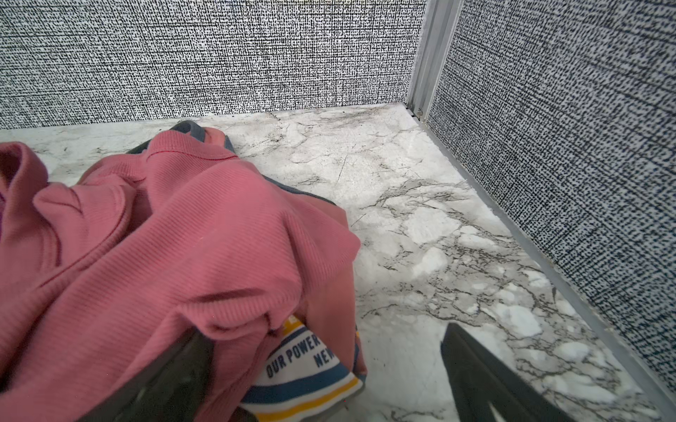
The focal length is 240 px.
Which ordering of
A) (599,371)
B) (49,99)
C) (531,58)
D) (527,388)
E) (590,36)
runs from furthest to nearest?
(49,99) > (531,58) > (590,36) > (599,371) > (527,388)

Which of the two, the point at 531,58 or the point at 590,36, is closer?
the point at 590,36

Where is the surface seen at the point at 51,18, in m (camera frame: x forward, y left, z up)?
(0.314, 0.369, 0.230)

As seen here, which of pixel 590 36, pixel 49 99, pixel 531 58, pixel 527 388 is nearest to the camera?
pixel 527 388

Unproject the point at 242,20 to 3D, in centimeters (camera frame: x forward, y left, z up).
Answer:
(35.1, 12.8, 25.3)

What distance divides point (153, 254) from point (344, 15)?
411 mm

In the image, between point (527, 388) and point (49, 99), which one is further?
point (49, 99)

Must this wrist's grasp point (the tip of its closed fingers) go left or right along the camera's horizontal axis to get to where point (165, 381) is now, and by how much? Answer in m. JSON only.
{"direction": "left", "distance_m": 0.043}

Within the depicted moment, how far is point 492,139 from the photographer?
0.33 metres

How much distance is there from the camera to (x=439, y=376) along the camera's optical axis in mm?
153

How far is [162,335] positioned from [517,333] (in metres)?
0.22

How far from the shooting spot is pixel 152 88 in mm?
384

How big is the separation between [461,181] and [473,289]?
134 millimetres

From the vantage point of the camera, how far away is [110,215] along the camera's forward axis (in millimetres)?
130

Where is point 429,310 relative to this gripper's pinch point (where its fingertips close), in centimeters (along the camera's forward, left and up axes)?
(8.6, -7.9, -2.7)

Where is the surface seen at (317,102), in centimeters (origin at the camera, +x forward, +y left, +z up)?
(44.2, 2.0, 17.5)

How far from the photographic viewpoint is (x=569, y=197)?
242 millimetres

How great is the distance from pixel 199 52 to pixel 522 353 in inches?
19.74

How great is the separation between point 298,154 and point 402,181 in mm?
138

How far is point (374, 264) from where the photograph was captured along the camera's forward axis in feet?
0.68

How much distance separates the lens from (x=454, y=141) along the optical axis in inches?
15.77

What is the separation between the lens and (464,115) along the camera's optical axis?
370 mm

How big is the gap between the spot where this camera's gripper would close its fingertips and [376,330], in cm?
9.2

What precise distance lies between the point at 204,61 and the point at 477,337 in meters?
0.47

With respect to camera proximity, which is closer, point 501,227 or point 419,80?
point 501,227

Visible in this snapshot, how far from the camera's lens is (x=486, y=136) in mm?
334

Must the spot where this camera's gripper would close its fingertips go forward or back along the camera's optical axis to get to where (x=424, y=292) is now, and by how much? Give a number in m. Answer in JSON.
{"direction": "forward", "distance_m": 0.097}
